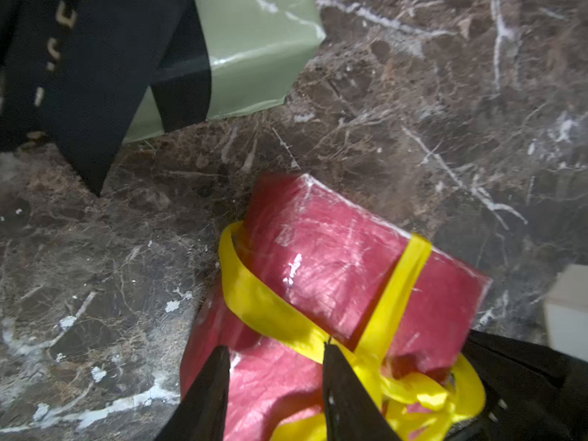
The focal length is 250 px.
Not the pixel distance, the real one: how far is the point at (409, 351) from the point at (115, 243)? 18.6 cm.
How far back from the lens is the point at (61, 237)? 14.2 cm.
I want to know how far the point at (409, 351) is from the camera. 13.7 cm.
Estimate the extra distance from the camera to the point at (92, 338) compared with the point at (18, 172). 2.2 cm.
